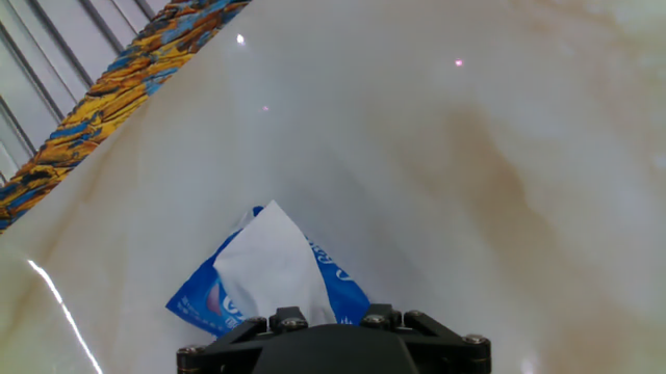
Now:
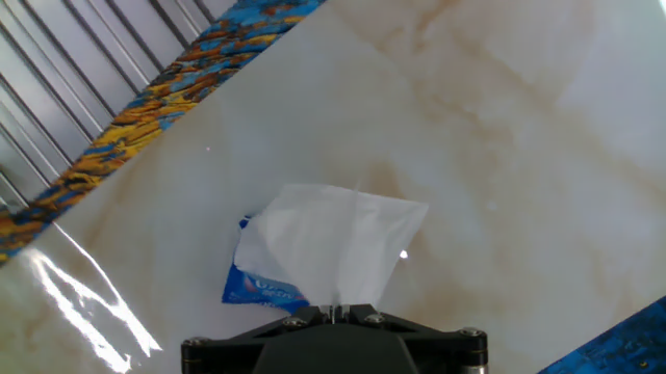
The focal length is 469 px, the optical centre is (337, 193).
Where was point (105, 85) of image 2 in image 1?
[84, 46]
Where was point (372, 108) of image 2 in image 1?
[440, 30]
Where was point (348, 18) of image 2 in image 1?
out of view
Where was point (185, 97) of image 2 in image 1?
[180, 47]
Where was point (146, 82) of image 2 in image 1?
[133, 36]
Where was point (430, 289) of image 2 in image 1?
[569, 326]
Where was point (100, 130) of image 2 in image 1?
[73, 105]
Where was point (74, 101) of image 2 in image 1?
[47, 71]
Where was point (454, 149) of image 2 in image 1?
[581, 76]
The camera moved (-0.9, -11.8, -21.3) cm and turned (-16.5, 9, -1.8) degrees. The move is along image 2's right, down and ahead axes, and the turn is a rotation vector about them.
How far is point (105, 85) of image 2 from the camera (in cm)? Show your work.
In image 1: (84, 46)
Lens distortion: small
With the camera's turn undone = (84, 46) rotated by (16.5, -9, 1.8) degrees = (-67, -165)
Shift in y = -165 - 85 = -250 px
Pixels from centre = -165 - 193 = -358 px
Depth = (focal length × move down - pixels from centre × move ahead) / shift = (469 × (-11.8) - (-358) × (-21.3)) / (-250) = (-5534.2 - 7625.4) / (-250) = -13159.6 / (-250) = 52.6 cm
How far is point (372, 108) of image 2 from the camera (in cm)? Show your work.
In image 1: (440, 30)
Lens distortion: small
With the camera's turn undone = (440, 30) rotated by (16.5, -9, 1.8) degrees = (382, -134)
Shift in y = -134 - 108 = -242 px
Pixels from centre = -134 - 193 = -327 px
Depth = (focal length × move down - pixels from centre × move ahead) / shift = (469 × (-11.8) - (-327) × (-21.3)) / (-242) = (-5534.2 - 6965.1) / (-242) = -12499.3 / (-242) = 51.6 cm
